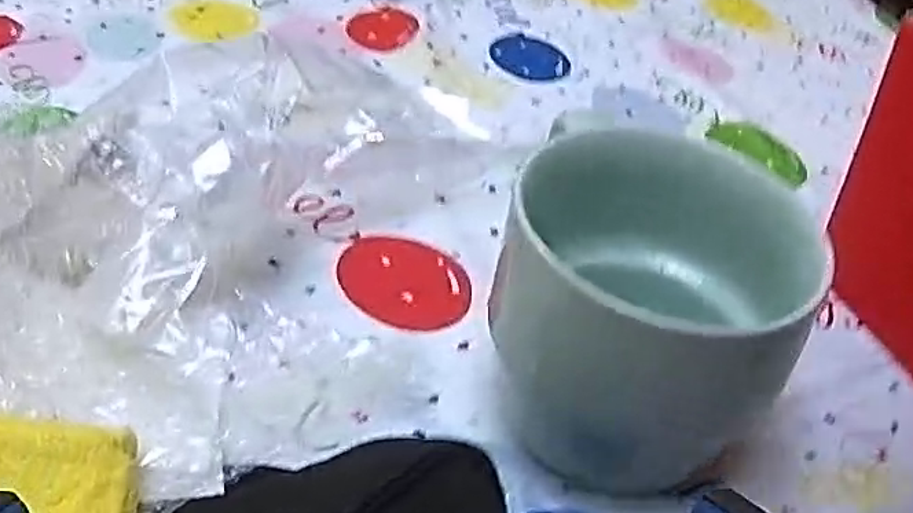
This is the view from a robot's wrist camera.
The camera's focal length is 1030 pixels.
the pale green ceramic mug near (659, 278) width - 8.0 centimetres
